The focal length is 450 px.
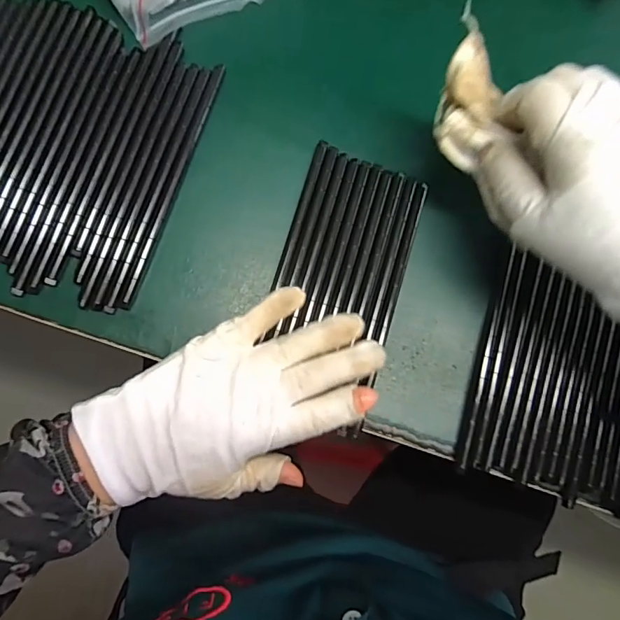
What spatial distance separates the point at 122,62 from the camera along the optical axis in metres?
0.30

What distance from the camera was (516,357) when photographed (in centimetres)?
29.4

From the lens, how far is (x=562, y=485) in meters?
0.29

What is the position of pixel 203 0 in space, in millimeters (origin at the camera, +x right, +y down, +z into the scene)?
(-75, -218, 319)

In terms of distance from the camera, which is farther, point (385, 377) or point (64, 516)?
point (385, 377)

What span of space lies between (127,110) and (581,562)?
0.90 metres

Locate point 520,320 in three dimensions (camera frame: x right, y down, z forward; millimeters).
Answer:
(137, 7, 297)

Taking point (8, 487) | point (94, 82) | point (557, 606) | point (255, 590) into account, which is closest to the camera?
point (8, 487)

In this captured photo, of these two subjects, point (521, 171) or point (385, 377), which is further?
point (385, 377)

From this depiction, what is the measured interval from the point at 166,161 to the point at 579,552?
856 mm

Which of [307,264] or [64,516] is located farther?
[307,264]

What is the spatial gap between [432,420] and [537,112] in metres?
0.18

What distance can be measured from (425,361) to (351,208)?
0.366 ft

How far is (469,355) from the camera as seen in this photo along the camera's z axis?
29.7 centimetres

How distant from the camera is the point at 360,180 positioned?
0.30m

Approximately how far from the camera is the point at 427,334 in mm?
298

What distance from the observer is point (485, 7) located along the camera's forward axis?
345 millimetres

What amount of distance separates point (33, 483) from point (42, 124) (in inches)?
8.71

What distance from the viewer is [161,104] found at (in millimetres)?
302

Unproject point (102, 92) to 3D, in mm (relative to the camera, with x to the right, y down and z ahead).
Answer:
(-137, -144, 301)

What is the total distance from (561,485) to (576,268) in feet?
0.49

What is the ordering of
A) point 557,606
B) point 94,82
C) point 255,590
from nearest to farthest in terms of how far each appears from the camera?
1. point 255,590
2. point 94,82
3. point 557,606

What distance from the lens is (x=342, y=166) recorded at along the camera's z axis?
0.30 m
